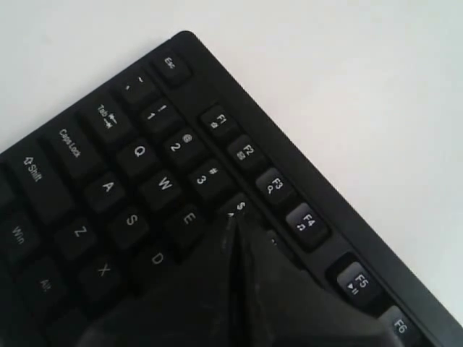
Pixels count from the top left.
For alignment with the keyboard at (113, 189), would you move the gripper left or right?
That's left.

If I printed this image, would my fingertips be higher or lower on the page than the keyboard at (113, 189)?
In the image, the fingertips appear lower than the keyboard at (113, 189).

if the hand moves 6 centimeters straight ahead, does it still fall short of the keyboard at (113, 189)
Nope.

